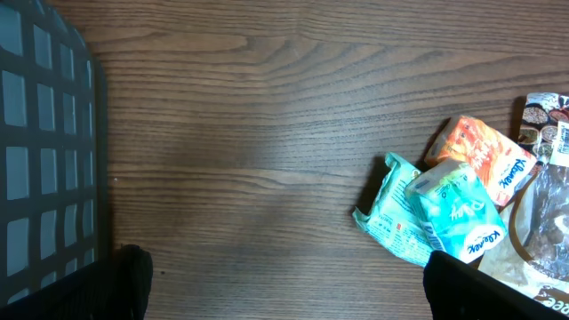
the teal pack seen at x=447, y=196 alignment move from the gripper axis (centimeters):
right 12 and down 5
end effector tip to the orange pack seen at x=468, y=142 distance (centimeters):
23
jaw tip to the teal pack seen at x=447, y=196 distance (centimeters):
18
